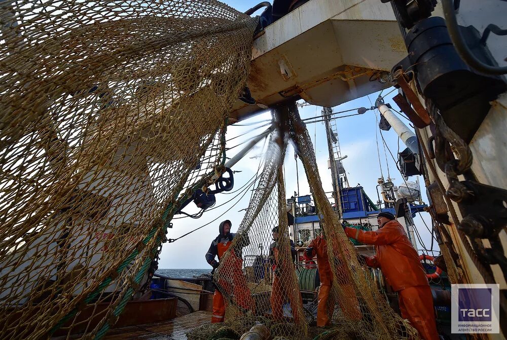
Which one is more in the foreground, the spot at [24, 180] or the spot at [271, 83]? Format: JSON
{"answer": "spot at [24, 180]"}
From where this photo was taken, how far away is the fisherman in orange overalls at [229, 272], in metres? Format: JSON
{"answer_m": 4.63}
How far is the spot at [435, 37] from me, looking through this camera, in metres? Format: JSON
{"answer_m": 2.24}
